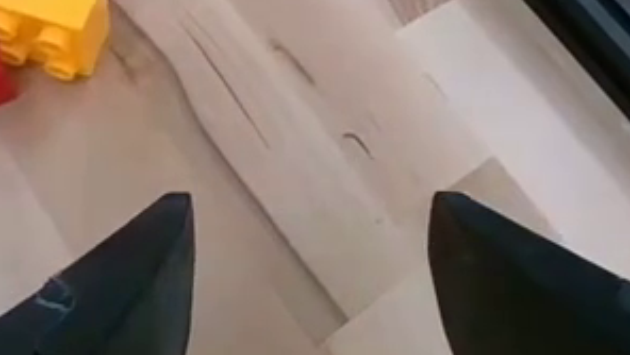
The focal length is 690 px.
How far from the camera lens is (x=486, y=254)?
0.089 m

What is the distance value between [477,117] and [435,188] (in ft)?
0.102

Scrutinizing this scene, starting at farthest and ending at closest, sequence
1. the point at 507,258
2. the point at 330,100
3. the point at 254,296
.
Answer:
the point at 330,100 > the point at 254,296 > the point at 507,258

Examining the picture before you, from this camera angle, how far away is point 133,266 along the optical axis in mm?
78

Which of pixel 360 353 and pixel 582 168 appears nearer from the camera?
pixel 360 353

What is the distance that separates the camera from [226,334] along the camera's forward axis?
0.202m

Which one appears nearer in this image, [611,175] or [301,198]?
[301,198]

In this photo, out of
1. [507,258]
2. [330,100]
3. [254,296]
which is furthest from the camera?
[330,100]

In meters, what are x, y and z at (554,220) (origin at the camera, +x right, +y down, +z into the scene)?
(0.078, 0.013, 0.235)

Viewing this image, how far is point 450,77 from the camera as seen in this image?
243mm

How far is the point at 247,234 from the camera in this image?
0.695ft

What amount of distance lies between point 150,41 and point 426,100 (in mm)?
96

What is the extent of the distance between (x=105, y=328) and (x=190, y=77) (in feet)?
0.549

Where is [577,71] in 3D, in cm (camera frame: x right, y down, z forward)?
(9.5, -3.9, 25.5)

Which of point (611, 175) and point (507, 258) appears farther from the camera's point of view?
point (611, 175)

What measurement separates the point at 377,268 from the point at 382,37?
0.268 ft

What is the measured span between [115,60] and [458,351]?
0.159 metres

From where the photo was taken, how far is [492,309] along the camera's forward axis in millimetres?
89

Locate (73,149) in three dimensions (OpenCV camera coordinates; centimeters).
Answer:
(-7.4, -0.9, 20.8)

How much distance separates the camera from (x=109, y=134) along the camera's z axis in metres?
0.212

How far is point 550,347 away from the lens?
0.076 meters

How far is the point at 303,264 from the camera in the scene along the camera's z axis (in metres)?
0.213

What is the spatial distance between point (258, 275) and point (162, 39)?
0.275 ft
